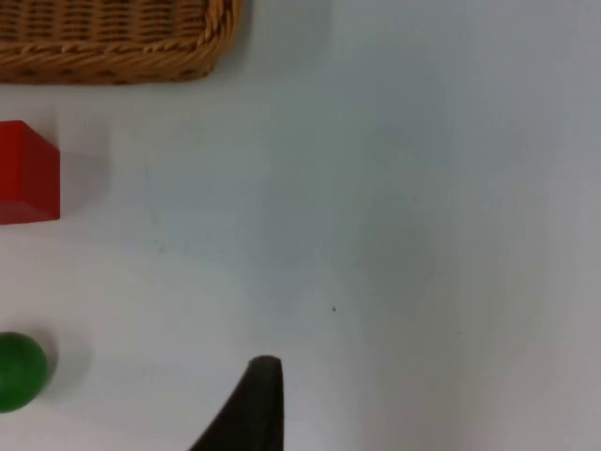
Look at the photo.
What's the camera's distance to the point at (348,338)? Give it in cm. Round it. 35 cm
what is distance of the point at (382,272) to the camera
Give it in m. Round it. 0.36 m
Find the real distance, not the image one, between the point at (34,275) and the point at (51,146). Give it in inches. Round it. 3 in
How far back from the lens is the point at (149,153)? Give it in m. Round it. 0.38 m
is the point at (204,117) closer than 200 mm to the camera No
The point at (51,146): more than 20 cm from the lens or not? Yes
